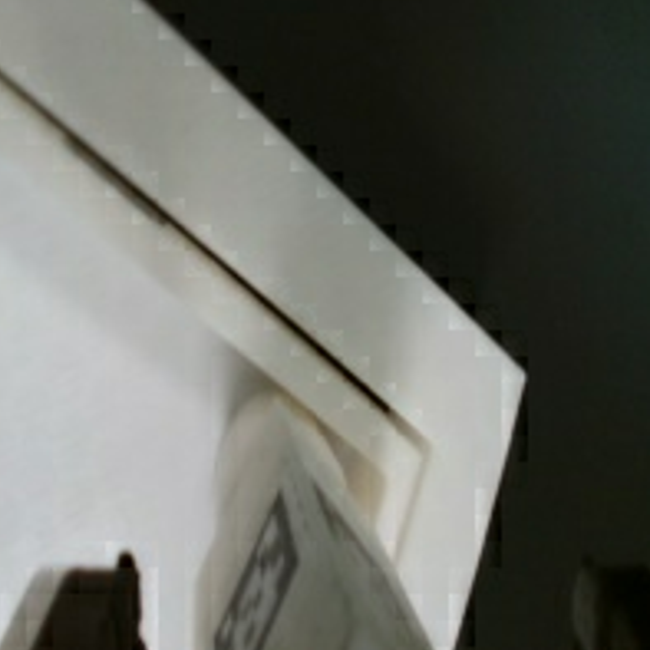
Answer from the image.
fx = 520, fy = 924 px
I'm trying to figure out if the leg seen at (x=318, y=572) or the point at (x=18, y=354) is closer to the camera. Which?
The leg seen at (x=318, y=572)
Report the depth value at the point at (x=278, y=179). Measure in cm.
Approximately 11.5 centimetres
what is distance between the point at (x=278, y=103) and the point at (x=166, y=282)
Measure in cm.
Approximately 4.7 centimetres
